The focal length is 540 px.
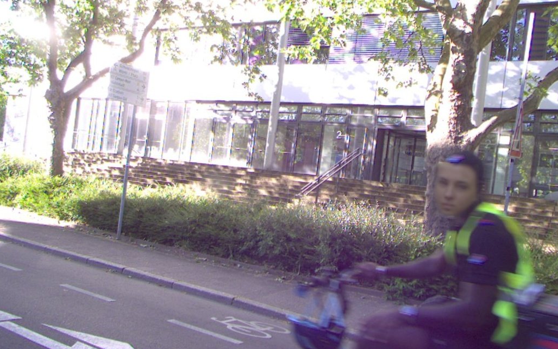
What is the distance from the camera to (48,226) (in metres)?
12.2

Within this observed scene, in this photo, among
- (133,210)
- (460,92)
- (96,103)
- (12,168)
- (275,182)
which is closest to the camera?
(460,92)

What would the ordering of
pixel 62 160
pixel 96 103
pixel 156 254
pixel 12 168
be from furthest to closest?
1. pixel 96 103
2. pixel 12 168
3. pixel 62 160
4. pixel 156 254

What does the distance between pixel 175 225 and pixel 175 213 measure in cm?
116

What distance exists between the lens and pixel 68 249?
9.83m

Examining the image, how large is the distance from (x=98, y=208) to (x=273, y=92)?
33.0 feet

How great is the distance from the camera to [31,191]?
1331 cm

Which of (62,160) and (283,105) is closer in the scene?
(62,160)

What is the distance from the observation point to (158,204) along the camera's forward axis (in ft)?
38.3

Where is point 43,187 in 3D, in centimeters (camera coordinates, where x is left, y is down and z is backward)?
(589, 31, -1340)

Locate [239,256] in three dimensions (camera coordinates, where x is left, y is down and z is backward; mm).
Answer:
(732, 1472, -9915)

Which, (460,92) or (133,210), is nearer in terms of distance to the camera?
(460,92)

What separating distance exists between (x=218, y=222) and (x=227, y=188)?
27.6 feet

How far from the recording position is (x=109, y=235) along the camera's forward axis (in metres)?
11.7

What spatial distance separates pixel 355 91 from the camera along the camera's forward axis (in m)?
23.1

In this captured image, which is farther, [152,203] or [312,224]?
[152,203]

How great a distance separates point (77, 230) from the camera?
12013 mm

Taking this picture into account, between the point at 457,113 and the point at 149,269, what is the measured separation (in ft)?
18.3

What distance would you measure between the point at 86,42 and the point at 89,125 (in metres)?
17.6

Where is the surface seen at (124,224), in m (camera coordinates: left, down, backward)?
(3.34, 1.04, -11.58)

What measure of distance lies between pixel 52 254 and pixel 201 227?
9.20 feet

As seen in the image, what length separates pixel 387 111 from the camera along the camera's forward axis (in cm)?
2734

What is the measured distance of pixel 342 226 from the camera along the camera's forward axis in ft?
29.5
